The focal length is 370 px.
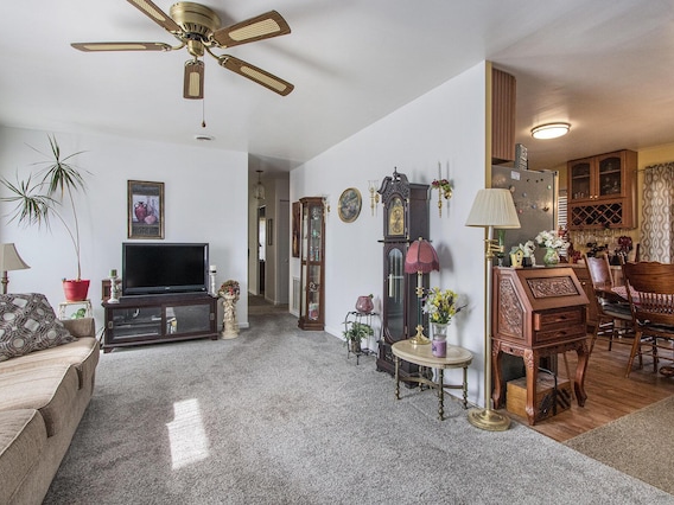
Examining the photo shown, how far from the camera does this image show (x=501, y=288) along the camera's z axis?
268 cm

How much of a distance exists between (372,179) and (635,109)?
2.77 metres

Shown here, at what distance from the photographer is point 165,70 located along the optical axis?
296 centimetres

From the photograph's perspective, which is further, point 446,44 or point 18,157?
point 18,157

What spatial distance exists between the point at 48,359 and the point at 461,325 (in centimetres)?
292

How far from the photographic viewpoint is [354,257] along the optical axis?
463cm

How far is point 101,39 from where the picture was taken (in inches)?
101

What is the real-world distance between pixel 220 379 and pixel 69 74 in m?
2.87

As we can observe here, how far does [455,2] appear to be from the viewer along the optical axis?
6.81 ft

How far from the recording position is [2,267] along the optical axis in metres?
3.23

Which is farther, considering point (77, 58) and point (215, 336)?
point (215, 336)

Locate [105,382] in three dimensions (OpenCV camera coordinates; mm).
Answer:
(-2085, 1171, 3366)

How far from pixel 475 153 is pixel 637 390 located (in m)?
2.46

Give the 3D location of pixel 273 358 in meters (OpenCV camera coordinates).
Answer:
(-0.69, 1.16, 4.02)

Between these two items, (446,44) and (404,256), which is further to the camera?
(404,256)

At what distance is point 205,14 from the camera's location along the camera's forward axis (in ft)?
7.03

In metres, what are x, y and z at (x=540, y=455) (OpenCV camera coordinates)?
(1.19, 1.19, 2.12)

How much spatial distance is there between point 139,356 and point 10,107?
2.88m

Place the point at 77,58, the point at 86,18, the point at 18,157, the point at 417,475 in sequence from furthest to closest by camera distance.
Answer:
the point at 18,157
the point at 77,58
the point at 86,18
the point at 417,475

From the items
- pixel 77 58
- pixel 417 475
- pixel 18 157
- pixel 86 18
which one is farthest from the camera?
pixel 18 157

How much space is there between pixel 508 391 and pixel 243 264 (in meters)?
3.95

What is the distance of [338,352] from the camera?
4.25 m

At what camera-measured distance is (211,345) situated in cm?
460
